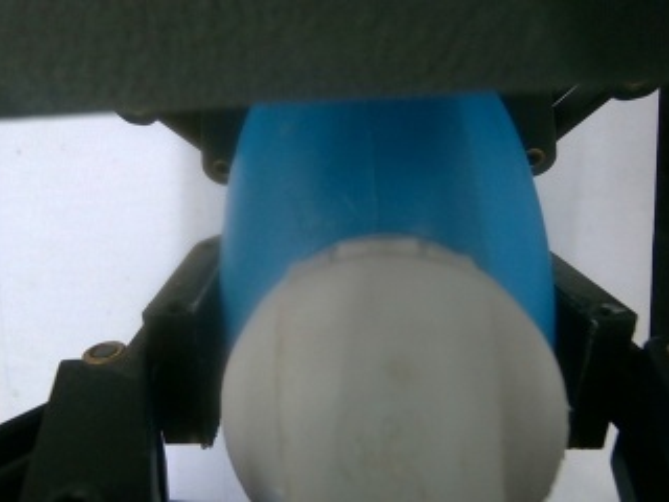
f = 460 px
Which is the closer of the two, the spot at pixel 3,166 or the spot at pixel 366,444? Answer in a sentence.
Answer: In this photo, of the spot at pixel 3,166 and the spot at pixel 366,444, the one closer to the camera is the spot at pixel 366,444.
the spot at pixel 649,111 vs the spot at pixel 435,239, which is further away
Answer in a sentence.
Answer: Looking at the spot at pixel 649,111 and the spot at pixel 435,239, the one further back is the spot at pixel 649,111.
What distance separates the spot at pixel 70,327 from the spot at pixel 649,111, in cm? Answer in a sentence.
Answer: Measured point to point, the spot at pixel 70,327 and the spot at pixel 649,111 are 43.8 cm apart.
